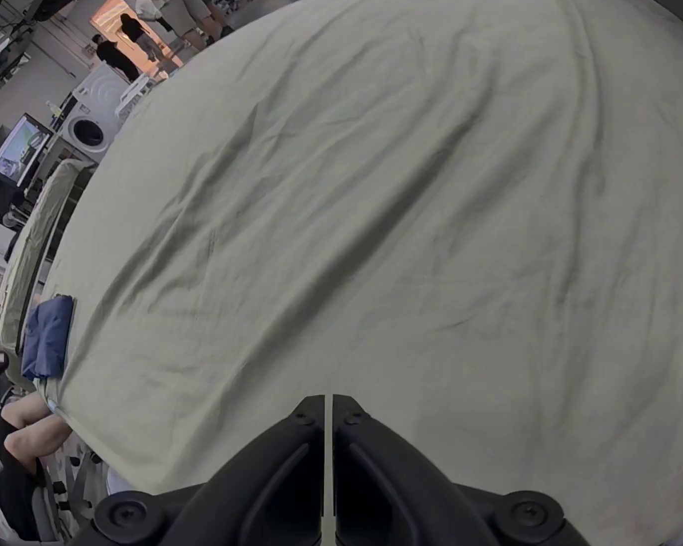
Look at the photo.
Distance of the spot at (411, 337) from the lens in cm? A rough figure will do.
Close to 16 centimetres.

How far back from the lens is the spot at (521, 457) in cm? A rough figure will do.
The depth is 11 centimetres.

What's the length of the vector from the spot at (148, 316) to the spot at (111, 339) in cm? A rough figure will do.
Around 9 centimetres.

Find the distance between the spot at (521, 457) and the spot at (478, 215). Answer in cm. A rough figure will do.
About 15 centimetres.

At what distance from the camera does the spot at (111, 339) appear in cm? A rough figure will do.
Approximately 28 centimetres.

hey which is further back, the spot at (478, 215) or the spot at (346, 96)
I'd go with the spot at (346, 96).

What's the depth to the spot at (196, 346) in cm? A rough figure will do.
It's roughly 22 centimetres from the lens.

